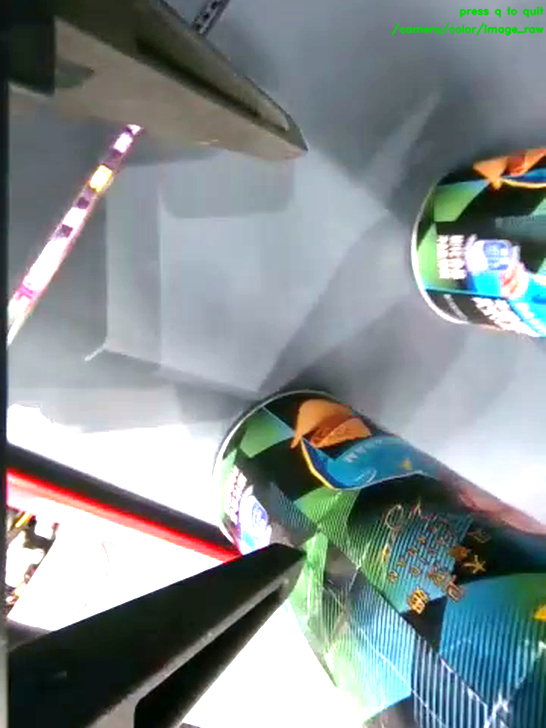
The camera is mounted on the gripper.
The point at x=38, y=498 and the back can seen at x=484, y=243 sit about 0.170m from each other.
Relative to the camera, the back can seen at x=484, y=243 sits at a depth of 0.171m.
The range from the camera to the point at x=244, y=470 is 0.169m.
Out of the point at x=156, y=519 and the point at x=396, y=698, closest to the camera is the point at x=396, y=698.
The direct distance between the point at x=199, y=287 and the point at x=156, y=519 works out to 0.083m.
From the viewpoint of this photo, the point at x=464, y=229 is 0.178m away.
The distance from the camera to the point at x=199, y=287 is 0.170m.
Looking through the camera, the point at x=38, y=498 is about 0.160m away.
